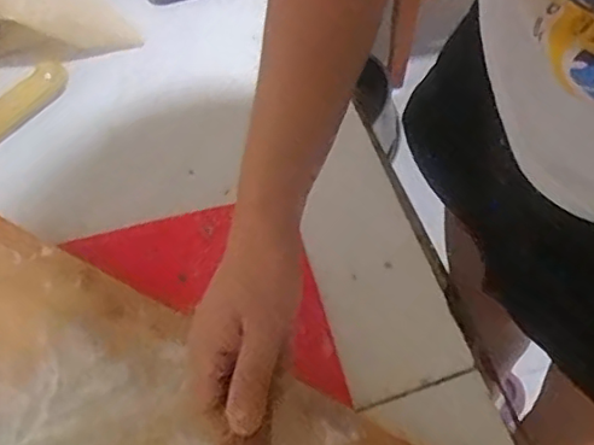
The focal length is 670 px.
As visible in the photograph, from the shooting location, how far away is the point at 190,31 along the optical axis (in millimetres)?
674

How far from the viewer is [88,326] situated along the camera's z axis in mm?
497

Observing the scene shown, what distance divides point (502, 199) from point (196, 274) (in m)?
0.285

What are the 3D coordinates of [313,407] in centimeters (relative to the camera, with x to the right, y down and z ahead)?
(1.2, 11.8, 46.8)

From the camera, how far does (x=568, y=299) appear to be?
1.885 feet

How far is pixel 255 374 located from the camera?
1.238 feet

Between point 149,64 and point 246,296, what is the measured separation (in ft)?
1.154

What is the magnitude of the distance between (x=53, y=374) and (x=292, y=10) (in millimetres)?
290

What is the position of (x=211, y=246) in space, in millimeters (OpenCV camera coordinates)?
(-65, 16, 539)

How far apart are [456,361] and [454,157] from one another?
0.886 feet

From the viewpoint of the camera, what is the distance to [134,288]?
1.684ft

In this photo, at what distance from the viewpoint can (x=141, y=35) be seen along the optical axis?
0.665 meters

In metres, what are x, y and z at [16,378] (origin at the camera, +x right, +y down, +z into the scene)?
(-0.184, 0.099, 0.477)

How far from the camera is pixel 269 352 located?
382mm

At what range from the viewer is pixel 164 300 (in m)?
0.507

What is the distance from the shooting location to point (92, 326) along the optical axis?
0.496 m
